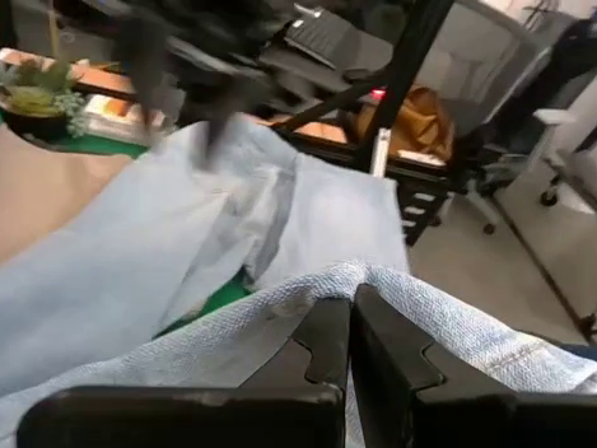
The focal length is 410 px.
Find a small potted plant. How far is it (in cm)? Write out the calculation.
Pixel: (41, 106)
Edge pixels: (36, 58), (42, 139)
Span in pixels = √((42 − 36)² + (139 − 58)²) = 81 px
Physical span ≈ 12.9 cm
Distance = focal length × physical span ÷ span in pixels = 410 × 12.9 ÷ 81 = 65.3 cm
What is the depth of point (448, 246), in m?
2.353
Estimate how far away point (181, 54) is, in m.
0.259
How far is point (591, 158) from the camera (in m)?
2.759
